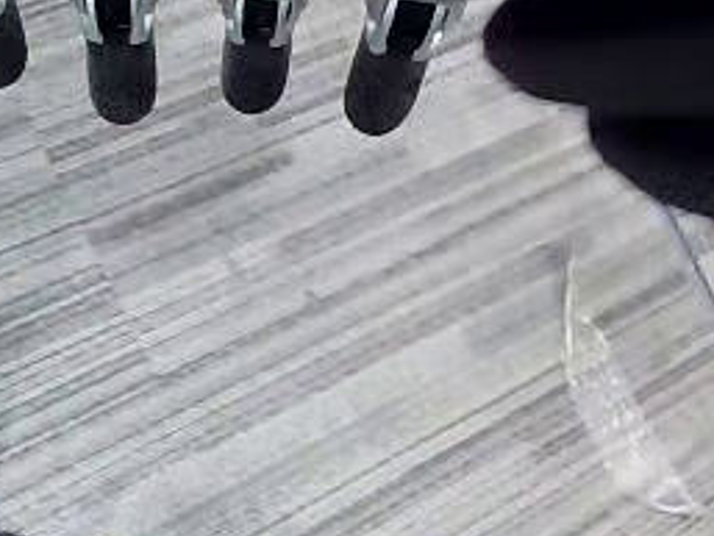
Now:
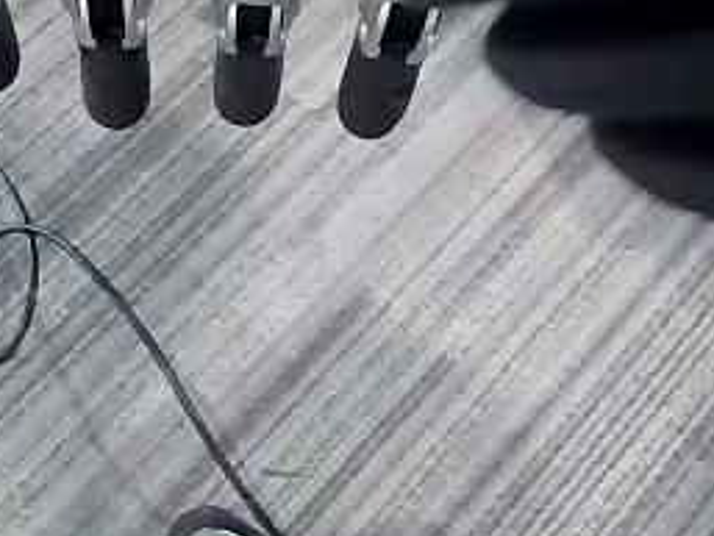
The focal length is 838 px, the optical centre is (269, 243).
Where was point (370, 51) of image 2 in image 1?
on the gripper
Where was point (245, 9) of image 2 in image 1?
on the gripper
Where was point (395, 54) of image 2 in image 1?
on the gripper
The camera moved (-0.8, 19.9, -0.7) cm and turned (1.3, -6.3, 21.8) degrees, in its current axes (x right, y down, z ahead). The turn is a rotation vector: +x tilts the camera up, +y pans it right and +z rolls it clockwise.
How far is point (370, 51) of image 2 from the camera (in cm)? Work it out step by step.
Match in image 1: it moves with the camera, so can't triangulate
Depth ≈ 14.7 cm
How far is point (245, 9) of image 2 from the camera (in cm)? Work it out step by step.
Match in image 1: it moves with the camera, so can't triangulate
Depth ≈ 15.2 cm
